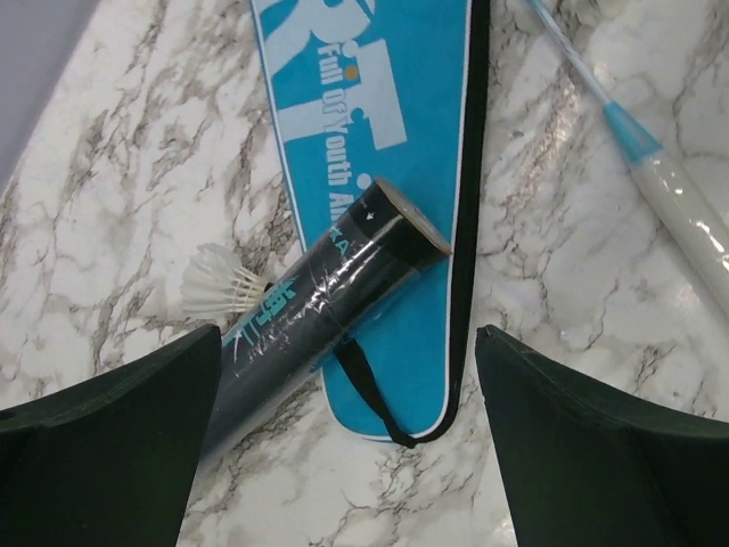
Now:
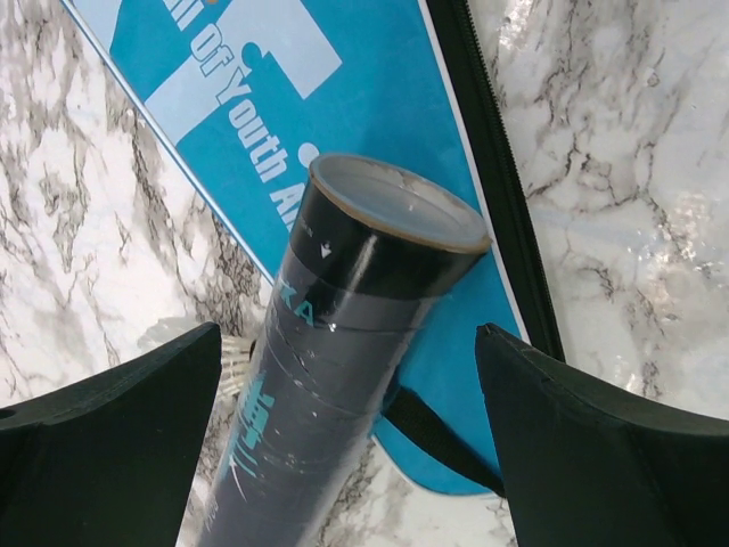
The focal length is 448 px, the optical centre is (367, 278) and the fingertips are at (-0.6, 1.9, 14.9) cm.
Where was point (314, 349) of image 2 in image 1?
[339, 269]
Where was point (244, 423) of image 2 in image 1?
[263, 308]
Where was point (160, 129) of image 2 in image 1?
[279, 129]
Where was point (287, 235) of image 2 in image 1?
[331, 219]
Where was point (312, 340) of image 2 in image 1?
[340, 263]
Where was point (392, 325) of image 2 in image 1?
[387, 272]
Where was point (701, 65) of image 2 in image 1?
[584, 221]
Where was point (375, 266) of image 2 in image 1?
[393, 233]
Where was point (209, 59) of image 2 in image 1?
[330, 106]
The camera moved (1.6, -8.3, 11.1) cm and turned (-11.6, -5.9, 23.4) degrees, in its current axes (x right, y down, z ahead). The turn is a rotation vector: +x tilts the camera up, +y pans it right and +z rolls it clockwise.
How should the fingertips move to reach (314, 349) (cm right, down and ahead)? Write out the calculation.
Match in image 1: (339, 269)
Lens distortion: small
With the camera's turn undone = (339, 269) rotated by (11.6, 5.9, -23.4) degrees = (364, 182)
Parallax in y = 182 − 349 = -167 px
Pixels from centre = 182 − 278 = -96 px
Depth = (focal length × move down − pixels from centre × move ahead) ÷ parallax = (448 × (-8.3) − (-96) × 11.1) ÷ (-167) = (-3718.4 − (-1065.6)) ÷ (-167) = -2652.8 ÷ (-167) = 15.9 cm
Right of the camera = (x − centre x) × depth ÷ focal length = (314 − 367) × 15.9 ÷ 448 = -1.9 cm
Down from the camera = (y − centre y) × depth ÷ focal length = (349 − 278) × 15.9 ÷ 448 = 2.5 cm
Offset = (right, down, depth) − fingertips = (-1.9, 2.5, 15.9) − (-0.6, 1.9, 14.9) = (-1.3, 0.6, 1.0) cm
Between the fingers? maybe
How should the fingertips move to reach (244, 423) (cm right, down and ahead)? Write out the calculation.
Match in image 1: (263, 308)
Lens distortion: small
With the camera's turn undone = (263, 308) rotated by (11.6, 5.9, -23.4) degrees = (312, 249)
Parallax in y = 249 − 423 = -174 px
Pixels from centre = 249 − 278 = -29 px
Depth = (focal length × move down − pixels from centre × move ahead) ÷ parallax = (448 × (-8.3) − (-29) × 11.1) ÷ (-174) = (-3718.4 − (-321.9)) ÷ (-174) = -3396.5 ÷ (-174) = 19.5 cm
Right of the camera = (x − centre x) × depth ÷ focal length = (244 − 367) × 19.5 ÷ 448 = -5.4 cm
Down from the camera = (y − centre y) × depth ÷ focal length = (423 − 278) × 19.5 ÷ 448 = 6.3 cm
Offset = (right, down, depth) − fingertips = (-5.4, 6.3, 19.5) − (-0.6, 1.9, 14.9) = (-4.8, 4.4, 4.6) cm
Between the fingers? no
